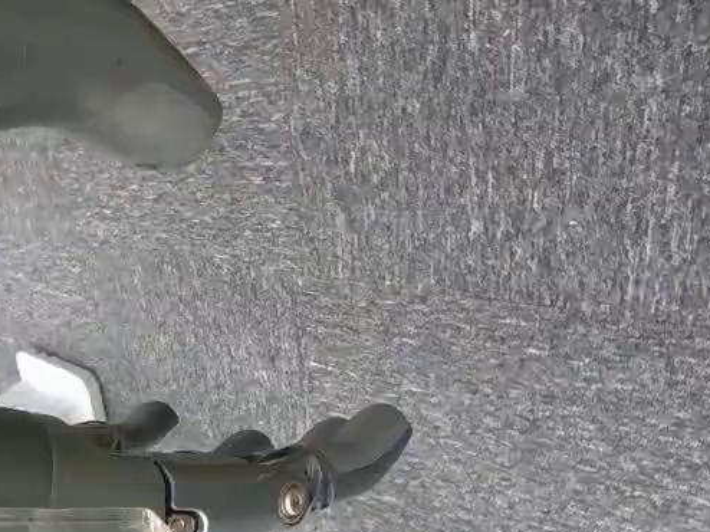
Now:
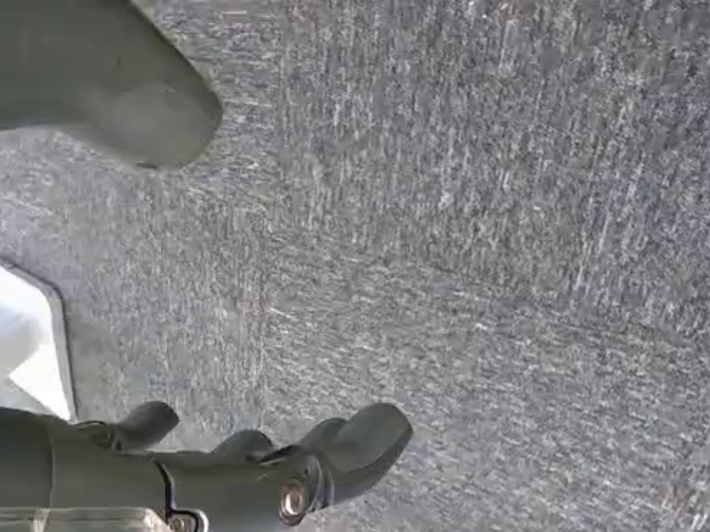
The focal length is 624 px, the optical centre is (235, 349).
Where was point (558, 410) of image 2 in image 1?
[632, 429]
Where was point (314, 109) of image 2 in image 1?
[329, 160]
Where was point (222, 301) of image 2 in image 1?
[259, 362]
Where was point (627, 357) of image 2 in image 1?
[698, 362]
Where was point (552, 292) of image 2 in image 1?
[604, 306]
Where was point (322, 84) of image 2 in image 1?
[334, 135]
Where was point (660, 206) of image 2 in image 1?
[705, 201]
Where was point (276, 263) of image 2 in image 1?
[310, 316]
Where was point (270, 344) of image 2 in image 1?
[315, 399]
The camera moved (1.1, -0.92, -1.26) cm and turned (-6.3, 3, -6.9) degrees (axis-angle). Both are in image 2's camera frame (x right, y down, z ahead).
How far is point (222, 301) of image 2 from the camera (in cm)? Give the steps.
Match in image 1: (259, 362)
Lens distortion: small
Without the rotation = (259, 362) rotated by (6.3, -3, 6.9) degrees = (229, 294)
Shift in x = 229 - 222 = 7 px, too small to triangulate
Depth by eye ≈ 88.9 cm
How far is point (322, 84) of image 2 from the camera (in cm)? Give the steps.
Match in image 1: (334, 135)
Lens distortion: small
Without the rotation = (334, 135) rotated by (6.3, -3, 6.9) degrees = (334, 70)
Shift in y = 70 - 84 = -14 px
Pixels from centre = 70 - 349 = -279 px
Depth = (focal length · move down - pixels from centre · move ahead) / shift = (624 · (-0.92) - (-279) · (-1.26)) / (-14) = (-574.08 - 351.54) / (-14) = -925.62 / (-14) = 66.1 cm
